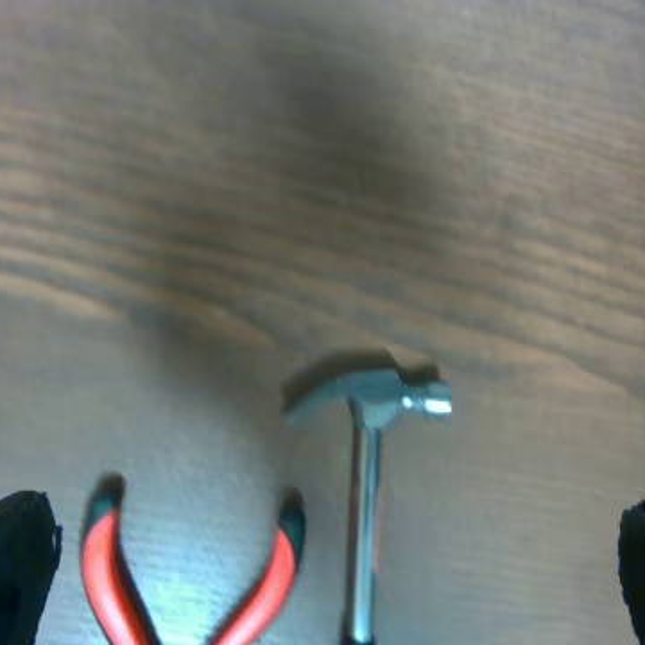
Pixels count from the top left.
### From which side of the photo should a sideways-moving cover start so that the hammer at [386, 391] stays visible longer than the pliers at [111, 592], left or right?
left

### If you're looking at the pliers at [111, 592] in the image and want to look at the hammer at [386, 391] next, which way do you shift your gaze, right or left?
right

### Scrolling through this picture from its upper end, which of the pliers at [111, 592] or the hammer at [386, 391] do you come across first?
the hammer

